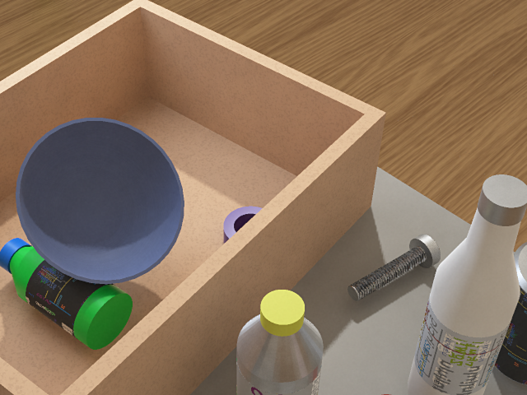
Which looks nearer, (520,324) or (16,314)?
(520,324)

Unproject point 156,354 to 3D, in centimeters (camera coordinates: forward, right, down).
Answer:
(62.3, -7.6, 11.2)

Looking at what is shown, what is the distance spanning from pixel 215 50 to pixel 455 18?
1782 mm

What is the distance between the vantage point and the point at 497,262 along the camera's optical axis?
1.896 ft

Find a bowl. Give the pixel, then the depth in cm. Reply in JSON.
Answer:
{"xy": [100, 200], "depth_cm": 76.3}

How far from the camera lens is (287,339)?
1.941 feet

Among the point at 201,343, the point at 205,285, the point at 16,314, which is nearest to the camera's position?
the point at 205,285

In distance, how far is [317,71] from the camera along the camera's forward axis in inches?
90.54

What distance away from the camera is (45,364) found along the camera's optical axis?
0.721 m

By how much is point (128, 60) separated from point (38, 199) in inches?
9.35

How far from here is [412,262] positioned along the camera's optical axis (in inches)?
31.04

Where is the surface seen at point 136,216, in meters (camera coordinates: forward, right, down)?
(0.771, -0.113, 0.016)

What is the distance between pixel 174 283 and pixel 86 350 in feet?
0.332

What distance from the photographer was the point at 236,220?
32.24 inches

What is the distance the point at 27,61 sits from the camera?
2.299 metres

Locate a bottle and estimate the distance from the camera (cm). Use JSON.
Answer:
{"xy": [472, 298], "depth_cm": 59.2}

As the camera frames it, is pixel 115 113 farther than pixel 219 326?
Yes

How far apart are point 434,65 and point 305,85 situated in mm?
1603

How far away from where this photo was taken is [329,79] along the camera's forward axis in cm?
227.6
